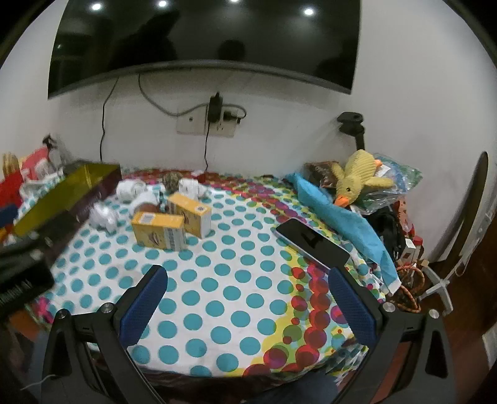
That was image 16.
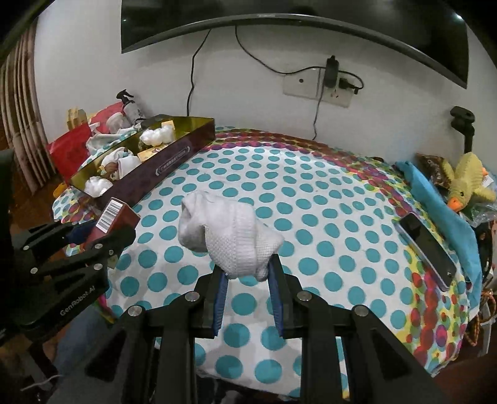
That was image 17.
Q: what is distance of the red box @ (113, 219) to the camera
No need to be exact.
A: 145 millimeters.
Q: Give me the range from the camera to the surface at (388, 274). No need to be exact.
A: 186 millimeters.
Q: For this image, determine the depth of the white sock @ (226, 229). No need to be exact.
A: 100 millimeters.
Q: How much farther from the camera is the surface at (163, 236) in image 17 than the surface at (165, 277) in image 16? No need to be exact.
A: 127 millimeters.
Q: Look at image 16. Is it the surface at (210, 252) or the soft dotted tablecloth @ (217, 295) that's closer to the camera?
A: The soft dotted tablecloth @ (217, 295).
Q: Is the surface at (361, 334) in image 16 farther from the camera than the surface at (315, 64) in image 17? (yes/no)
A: No.
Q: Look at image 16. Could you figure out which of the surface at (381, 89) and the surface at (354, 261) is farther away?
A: The surface at (381, 89).
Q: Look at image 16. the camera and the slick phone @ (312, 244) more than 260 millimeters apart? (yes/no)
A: Yes.
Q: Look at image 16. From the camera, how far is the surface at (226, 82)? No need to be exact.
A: 432 millimeters.
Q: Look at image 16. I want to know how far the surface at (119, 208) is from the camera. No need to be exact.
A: 362 millimeters.
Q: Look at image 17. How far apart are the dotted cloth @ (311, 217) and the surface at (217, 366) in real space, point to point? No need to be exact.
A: 218 millimeters.
